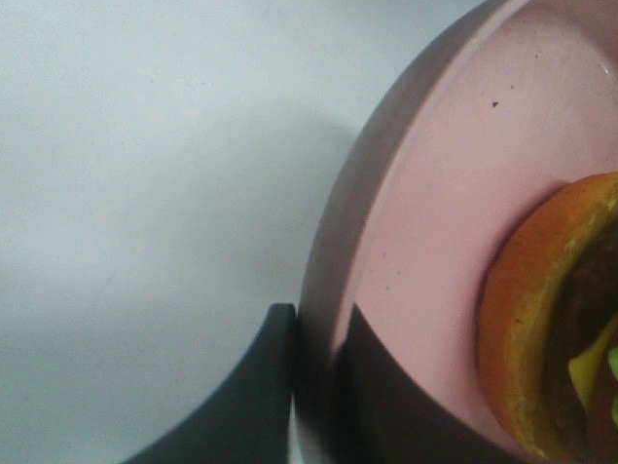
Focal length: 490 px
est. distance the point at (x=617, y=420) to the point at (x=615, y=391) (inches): 0.3
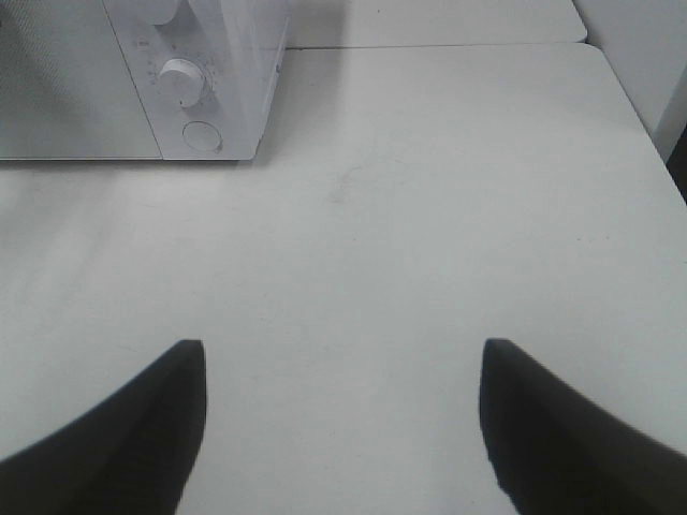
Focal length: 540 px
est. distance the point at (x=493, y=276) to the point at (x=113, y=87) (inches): 14.5
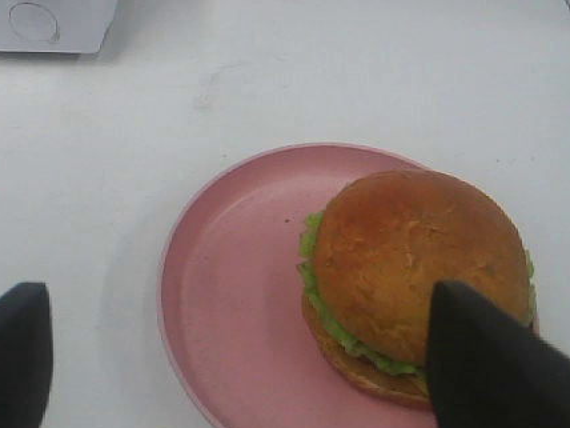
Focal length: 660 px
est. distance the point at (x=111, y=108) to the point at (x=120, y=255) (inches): 5.3
